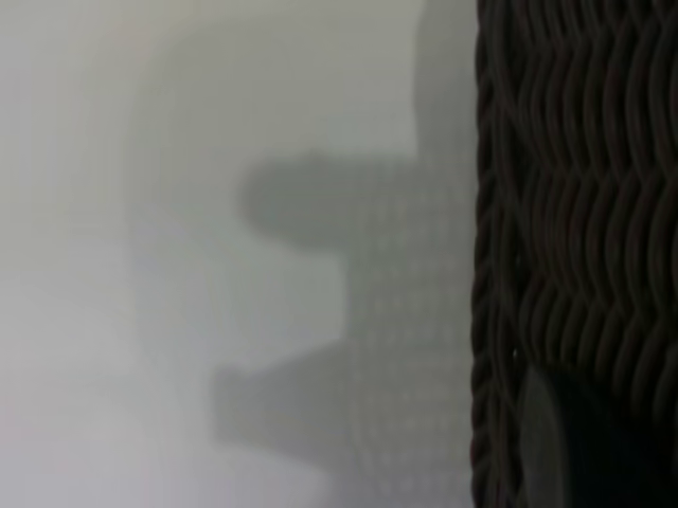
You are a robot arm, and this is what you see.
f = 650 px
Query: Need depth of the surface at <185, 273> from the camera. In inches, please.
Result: 9.1
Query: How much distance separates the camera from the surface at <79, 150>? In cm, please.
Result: 23.1
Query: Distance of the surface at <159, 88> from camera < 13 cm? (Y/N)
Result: N
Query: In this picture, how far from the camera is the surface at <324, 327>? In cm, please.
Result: 22.7
